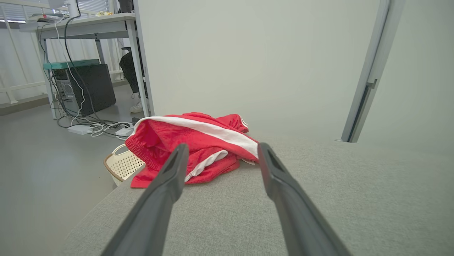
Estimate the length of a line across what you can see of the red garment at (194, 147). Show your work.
Real size ≈ 22.2 cm
Edge pixels: (134, 153), (256, 141)
Apparent size = √((256 − 134)² + (153 − 141)²) = 123 px
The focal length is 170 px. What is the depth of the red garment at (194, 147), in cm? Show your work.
Distance = focal length × real size ÷ apparent size = 170 × 22.2 ÷ 123 = 30.7 cm
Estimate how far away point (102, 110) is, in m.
1.81
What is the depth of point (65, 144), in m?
1.20
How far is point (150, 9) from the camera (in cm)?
77.0
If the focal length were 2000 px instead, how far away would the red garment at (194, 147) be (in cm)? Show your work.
Distance = focal length × real size ÷ apparent size = 2000 × 22.2 ÷ 123 = 361.0 cm
